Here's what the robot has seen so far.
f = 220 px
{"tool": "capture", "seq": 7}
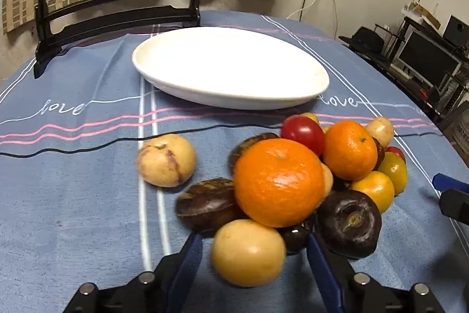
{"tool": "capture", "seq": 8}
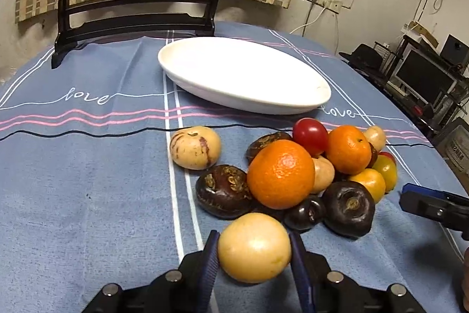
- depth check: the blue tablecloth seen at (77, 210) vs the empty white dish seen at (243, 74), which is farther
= empty white dish
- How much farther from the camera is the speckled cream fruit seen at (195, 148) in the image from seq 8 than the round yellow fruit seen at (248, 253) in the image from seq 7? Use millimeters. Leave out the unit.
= 55
